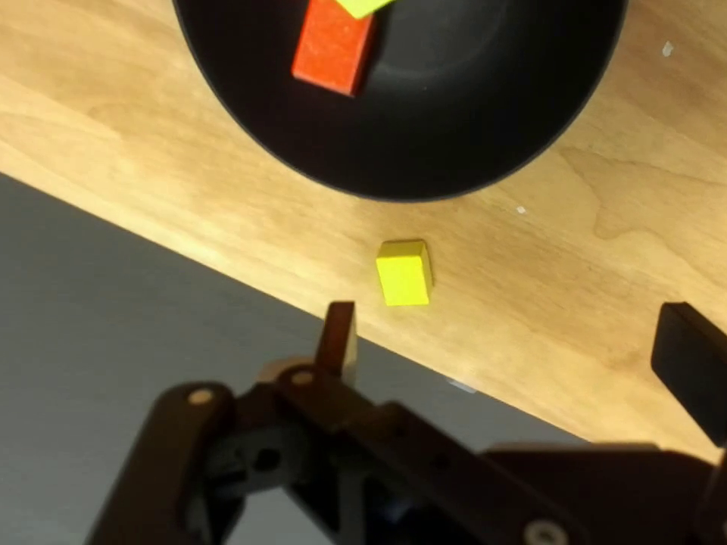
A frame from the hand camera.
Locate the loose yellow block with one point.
(404,282)
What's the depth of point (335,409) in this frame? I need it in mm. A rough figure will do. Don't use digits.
one hundred three millimetres
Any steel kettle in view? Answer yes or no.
no
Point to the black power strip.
can't see any black power strip
